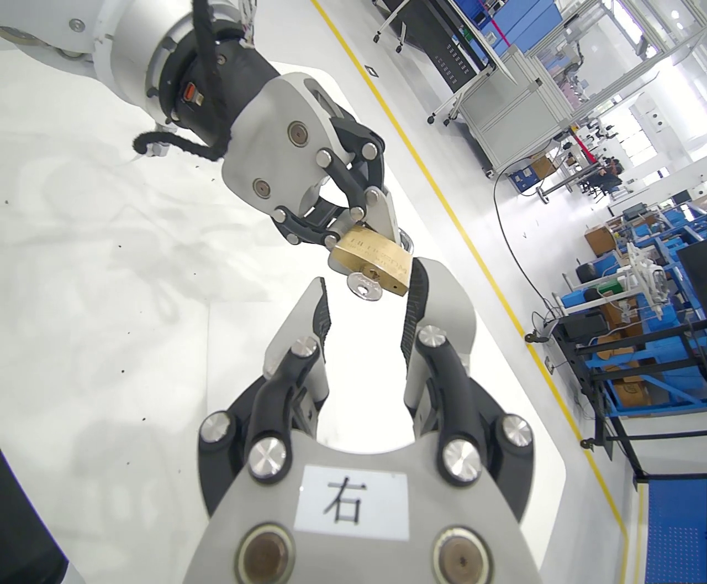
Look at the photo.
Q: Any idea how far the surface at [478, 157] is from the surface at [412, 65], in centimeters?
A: Approximately 127 centimetres.
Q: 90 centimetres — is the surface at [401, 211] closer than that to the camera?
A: Yes.
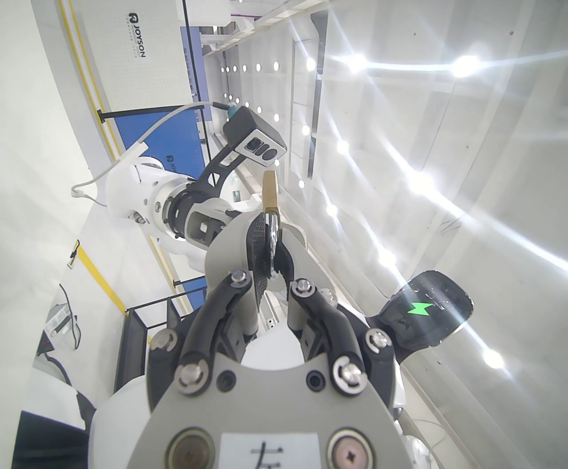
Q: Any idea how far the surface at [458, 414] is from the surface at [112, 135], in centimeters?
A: Approximately 610 centimetres.
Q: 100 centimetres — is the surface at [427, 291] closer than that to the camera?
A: Yes.
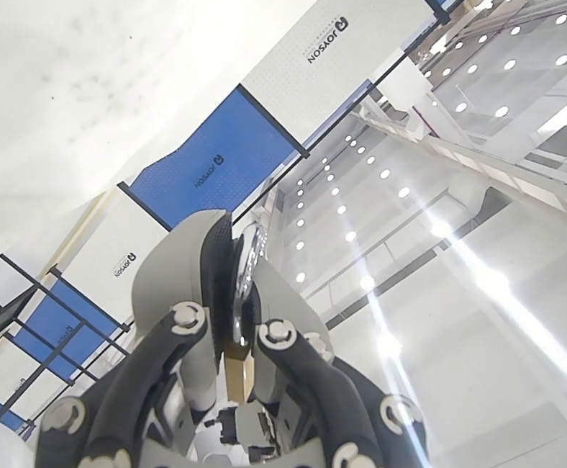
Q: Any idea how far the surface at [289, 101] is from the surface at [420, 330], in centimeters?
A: Approximately 733 centimetres.
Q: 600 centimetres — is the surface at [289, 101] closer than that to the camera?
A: Yes.
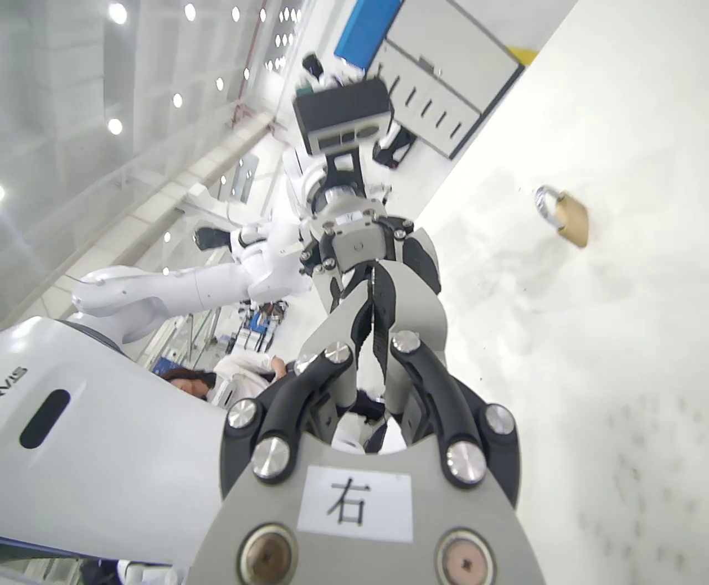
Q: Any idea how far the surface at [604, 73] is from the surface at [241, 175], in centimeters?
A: Approximately 667 centimetres.
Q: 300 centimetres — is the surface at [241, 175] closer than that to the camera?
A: No.
